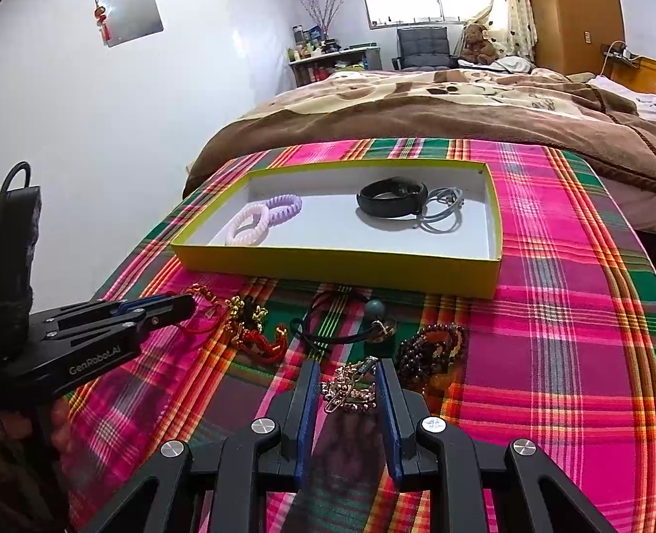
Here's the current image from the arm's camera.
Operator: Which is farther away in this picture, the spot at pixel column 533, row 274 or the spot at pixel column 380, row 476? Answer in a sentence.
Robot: The farther one is the spot at pixel column 533, row 274.
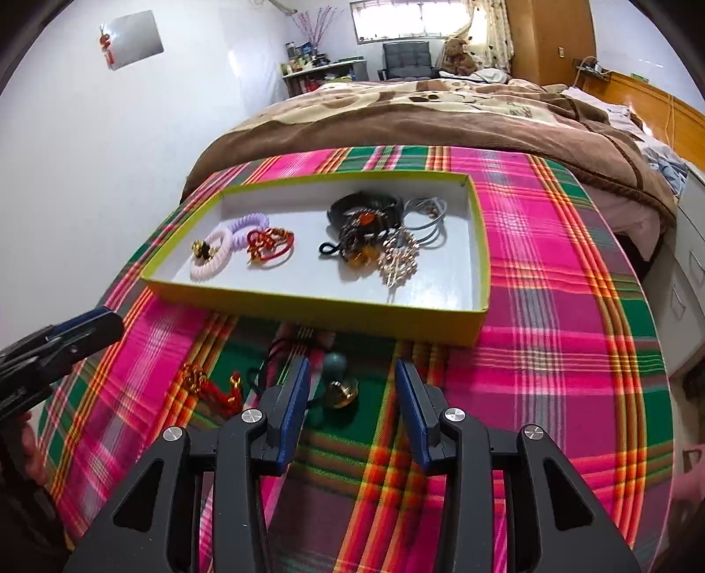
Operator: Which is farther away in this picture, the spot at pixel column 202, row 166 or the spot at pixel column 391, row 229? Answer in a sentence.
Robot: The farther one is the spot at pixel column 202, row 166.
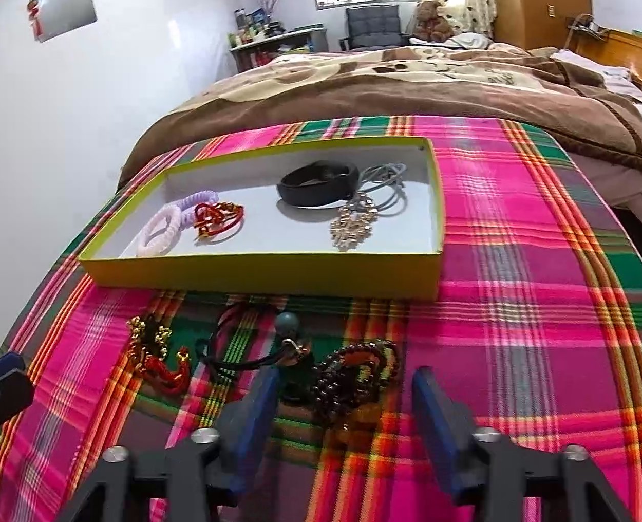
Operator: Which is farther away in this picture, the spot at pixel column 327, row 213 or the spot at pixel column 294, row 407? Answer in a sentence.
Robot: The farther one is the spot at pixel column 327, row 213.
